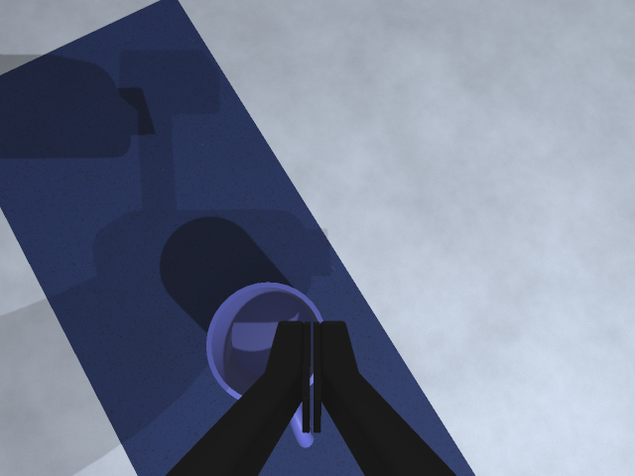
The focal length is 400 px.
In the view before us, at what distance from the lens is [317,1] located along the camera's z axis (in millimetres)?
368

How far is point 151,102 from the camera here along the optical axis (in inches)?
13.39

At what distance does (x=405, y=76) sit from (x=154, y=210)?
24.9 cm

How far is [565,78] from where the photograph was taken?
36.8 cm

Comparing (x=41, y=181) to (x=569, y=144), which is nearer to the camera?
(x=41, y=181)

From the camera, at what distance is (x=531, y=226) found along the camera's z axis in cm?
34.0

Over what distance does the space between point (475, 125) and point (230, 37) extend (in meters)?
0.234

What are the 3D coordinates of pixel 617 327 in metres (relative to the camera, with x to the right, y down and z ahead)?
(0.249, 0.075, 0.329)

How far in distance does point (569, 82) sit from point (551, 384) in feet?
0.887

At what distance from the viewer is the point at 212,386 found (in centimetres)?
30.2

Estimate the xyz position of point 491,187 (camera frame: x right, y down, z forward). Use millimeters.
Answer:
(152, -44, 345)

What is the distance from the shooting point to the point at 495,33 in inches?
14.67

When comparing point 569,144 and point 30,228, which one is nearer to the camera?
point 30,228

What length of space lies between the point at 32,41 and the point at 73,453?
34.2cm

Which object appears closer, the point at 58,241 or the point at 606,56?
the point at 58,241

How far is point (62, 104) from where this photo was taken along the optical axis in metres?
0.335

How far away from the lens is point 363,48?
0.362 metres

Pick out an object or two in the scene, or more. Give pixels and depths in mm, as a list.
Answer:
- mug (253, 338): 306 mm
